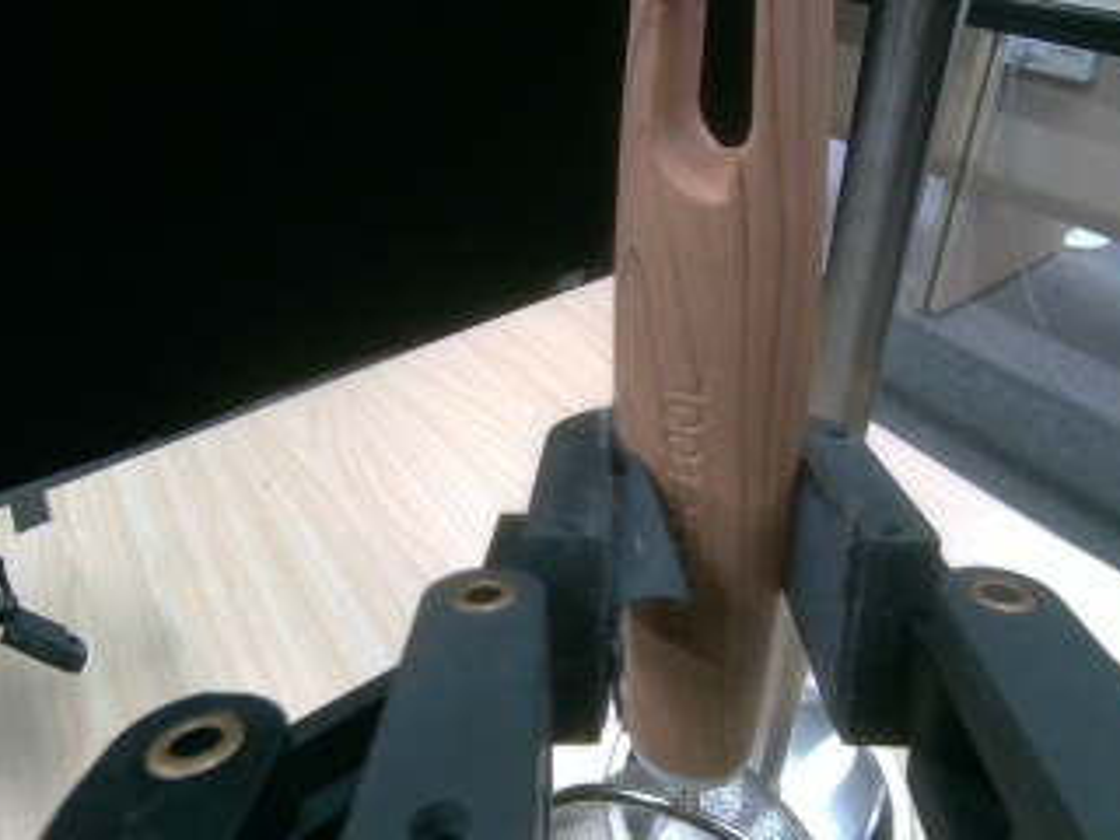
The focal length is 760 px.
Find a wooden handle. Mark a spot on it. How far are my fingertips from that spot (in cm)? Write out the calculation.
Where the fingertips would meet: pixel (685, 463), depth: about 11.2 cm
Wooden handle: pixel (722, 204), depth: about 7.9 cm
Ahead = object depth - fingertip depth = 7.9 - 11.2 = -3.3 cm
Right of the fingertips: about 0.1 cm
Down from the fingertips: about -2.9 cm
Total distance = sqrt(ahead^2 + right^2 + down^2) = sqrt((-3.3)^2 + 0.1^2 + (-2.9)^2) = 4.4 cm
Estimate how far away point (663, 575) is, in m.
0.08
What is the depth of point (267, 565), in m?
0.49
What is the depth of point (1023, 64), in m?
1.53
